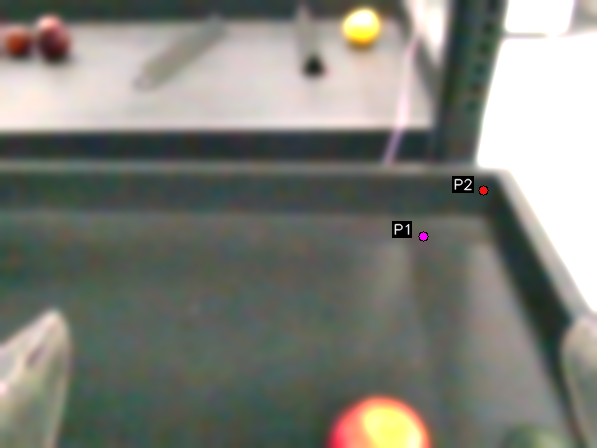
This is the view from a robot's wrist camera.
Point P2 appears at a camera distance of 806 millimetres.
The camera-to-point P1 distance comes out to 796 millimetres.
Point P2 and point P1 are 102 millimetres apart.
